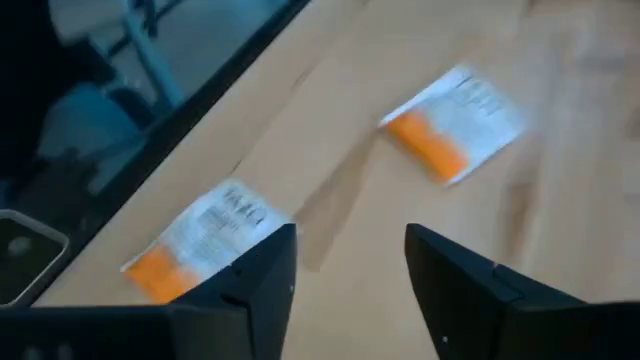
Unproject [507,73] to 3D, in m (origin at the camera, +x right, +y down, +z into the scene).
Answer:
(0.140, -0.082, 0.245)

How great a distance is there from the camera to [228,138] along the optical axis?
0.233m

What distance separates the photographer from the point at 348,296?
0.169 metres

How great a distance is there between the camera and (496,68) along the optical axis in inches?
9.78

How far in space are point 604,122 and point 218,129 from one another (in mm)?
267

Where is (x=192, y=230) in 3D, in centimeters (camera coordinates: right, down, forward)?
(-8.0, 3.0, 19.4)

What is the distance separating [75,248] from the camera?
19.0 centimetres

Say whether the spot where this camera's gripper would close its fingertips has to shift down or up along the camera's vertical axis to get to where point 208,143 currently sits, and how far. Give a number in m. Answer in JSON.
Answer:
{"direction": "up", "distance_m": 0.046}

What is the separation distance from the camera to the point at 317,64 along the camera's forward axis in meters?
0.268

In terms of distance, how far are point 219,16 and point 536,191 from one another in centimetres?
31.3

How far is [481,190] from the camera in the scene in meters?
0.195

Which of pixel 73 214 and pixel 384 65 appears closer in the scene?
pixel 73 214

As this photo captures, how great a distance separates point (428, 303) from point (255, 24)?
298 millimetres

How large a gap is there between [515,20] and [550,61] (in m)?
0.056

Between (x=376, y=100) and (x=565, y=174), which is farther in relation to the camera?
(x=376, y=100)

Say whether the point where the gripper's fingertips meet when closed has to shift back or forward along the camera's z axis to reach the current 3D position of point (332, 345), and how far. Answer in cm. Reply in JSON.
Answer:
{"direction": "forward", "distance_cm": 4.8}

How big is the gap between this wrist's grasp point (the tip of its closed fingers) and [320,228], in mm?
82

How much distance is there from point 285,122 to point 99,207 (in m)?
0.133

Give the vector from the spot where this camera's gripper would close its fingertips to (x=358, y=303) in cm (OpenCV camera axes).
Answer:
(0.7, 4.5, 5.7)

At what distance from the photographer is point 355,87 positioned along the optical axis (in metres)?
0.250

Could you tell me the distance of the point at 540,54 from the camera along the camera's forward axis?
25.3cm

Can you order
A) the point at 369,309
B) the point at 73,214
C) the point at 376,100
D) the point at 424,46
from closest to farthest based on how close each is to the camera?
the point at 369,309 → the point at 73,214 → the point at 376,100 → the point at 424,46

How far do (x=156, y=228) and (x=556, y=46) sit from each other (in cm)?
32.7

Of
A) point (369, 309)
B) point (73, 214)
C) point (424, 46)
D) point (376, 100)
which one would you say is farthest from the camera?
point (424, 46)

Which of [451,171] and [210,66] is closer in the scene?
[451,171]

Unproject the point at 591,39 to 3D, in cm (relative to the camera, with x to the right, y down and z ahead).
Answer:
(21.4, -11.4, 25.7)

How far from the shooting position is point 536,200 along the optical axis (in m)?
0.188
